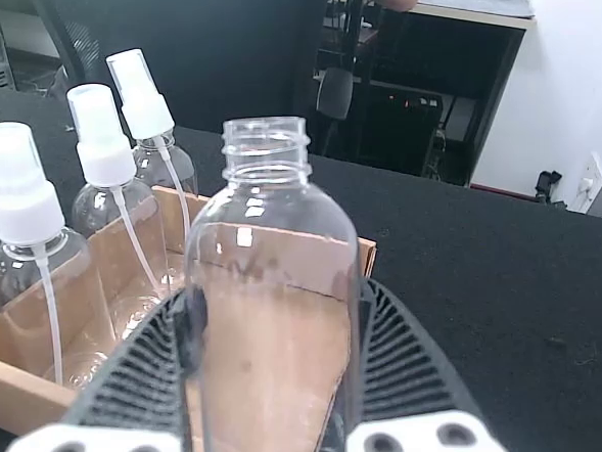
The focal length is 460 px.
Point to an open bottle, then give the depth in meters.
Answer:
(270, 280), 0.109 meters

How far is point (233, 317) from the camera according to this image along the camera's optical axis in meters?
0.111

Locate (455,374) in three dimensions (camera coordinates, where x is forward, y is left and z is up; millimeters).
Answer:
(92, -30, -29)

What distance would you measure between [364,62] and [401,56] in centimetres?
30.8

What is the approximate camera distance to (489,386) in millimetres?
260

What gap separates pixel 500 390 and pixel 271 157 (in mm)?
218

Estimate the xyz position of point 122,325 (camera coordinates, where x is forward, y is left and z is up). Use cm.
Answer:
(26.2, 10.0, -5.6)

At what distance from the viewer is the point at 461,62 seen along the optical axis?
154.9cm

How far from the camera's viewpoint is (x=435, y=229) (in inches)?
14.64

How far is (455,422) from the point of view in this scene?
0.261 ft

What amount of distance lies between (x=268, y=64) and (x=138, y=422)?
2.481 ft

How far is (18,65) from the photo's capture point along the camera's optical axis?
1.843 meters

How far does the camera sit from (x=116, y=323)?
0.262 meters

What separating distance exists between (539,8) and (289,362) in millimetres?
1759

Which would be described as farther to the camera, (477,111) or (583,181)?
(477,111)

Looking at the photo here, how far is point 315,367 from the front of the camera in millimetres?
114

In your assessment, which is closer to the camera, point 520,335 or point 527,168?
point 520,335

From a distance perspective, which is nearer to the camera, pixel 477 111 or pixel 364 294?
pixel 364 294
